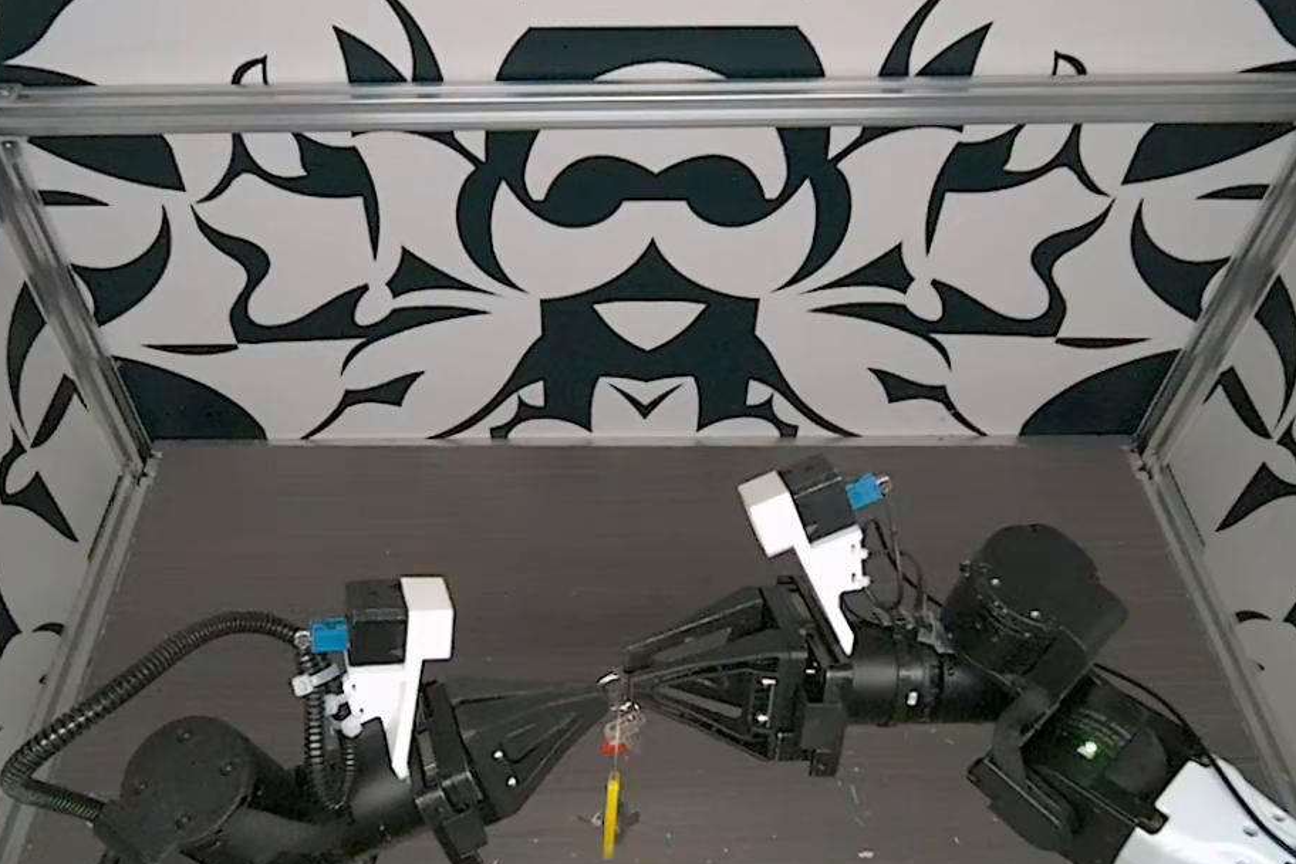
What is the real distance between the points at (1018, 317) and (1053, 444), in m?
0.172
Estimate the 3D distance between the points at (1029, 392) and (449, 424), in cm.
66.3
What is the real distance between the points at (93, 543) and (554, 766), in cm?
85.2
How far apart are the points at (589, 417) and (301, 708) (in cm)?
80.9
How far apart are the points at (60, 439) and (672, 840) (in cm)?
74.2
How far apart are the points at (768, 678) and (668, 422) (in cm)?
76.1
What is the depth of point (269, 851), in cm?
49.0
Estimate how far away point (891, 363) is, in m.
1.197
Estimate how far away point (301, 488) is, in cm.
125.4
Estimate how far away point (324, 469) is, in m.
1.232
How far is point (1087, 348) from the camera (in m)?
1.178
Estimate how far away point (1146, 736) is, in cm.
52.1
